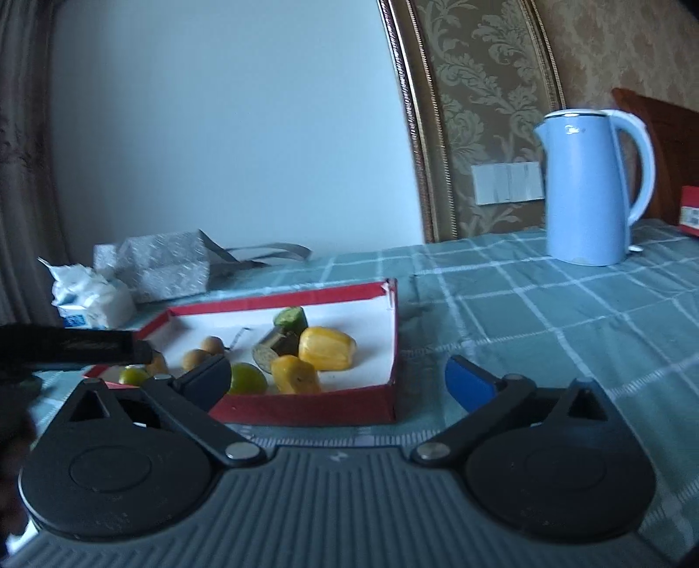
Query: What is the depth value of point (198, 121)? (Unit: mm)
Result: 749mm.
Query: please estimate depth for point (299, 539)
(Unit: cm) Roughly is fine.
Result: 4cm.
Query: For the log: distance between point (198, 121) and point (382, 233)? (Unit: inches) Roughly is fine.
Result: 23in.
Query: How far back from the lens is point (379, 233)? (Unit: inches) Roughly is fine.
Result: 31in.
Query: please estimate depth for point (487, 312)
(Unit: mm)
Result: 322mm.
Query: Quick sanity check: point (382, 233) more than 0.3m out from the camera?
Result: Yes.
